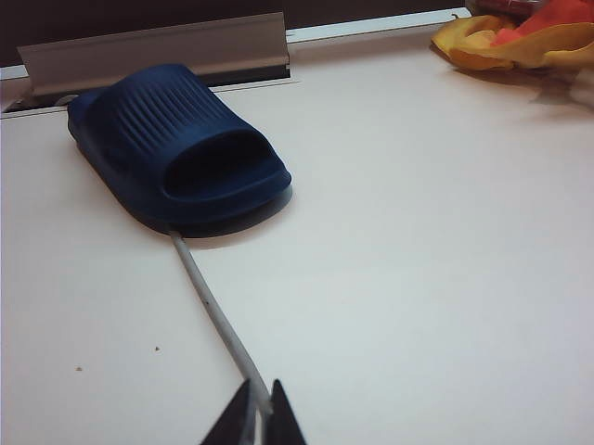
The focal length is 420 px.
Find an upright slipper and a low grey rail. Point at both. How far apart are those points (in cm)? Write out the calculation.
Upright slipper: pixel (181, 143), depth: about 30.8 cm
Low grey rail: pixel (158, 45), depth: about 58.4 cm
Gap across the image: about 21.5 cm
Depth gap = 58.4 - 30.8 = 27.6 cm
Total distance = sqrt(gap across the image^2 + depth gap^2) = sqrt(21.5^2 + 27.6^2) = 35.0 cm
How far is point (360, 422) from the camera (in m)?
0.194
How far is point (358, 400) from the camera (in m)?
0.202
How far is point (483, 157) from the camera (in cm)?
34.9
